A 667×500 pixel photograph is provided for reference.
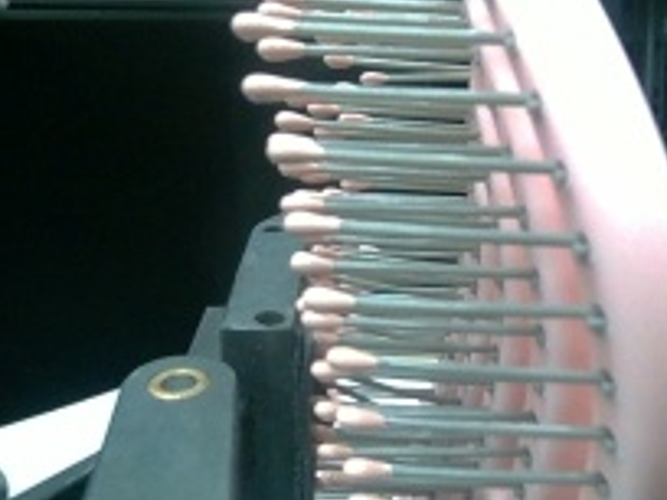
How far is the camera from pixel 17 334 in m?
1.164

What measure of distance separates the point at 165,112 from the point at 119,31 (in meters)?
0.158

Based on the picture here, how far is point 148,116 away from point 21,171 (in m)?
0.233

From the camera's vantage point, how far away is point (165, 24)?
121.0 centimetres

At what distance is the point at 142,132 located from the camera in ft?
4.023

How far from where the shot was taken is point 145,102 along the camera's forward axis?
122.0 cm

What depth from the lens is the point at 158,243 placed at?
4.269ft

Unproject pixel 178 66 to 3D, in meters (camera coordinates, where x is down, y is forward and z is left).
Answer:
(-0.323, 1.246, 0.272)

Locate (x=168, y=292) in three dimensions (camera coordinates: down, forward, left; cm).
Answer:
(7.8, 134.2, 30.7)

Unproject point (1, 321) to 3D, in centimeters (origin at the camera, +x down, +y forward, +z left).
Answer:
(11.3, 114.0, 52.4)

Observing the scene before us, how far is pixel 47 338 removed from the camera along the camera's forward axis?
119.9cm

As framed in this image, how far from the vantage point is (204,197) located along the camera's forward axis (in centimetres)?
134.0

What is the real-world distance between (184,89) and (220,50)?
10.5 centimetres

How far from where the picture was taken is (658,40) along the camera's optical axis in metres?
1.732

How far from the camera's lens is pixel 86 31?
3.684ft
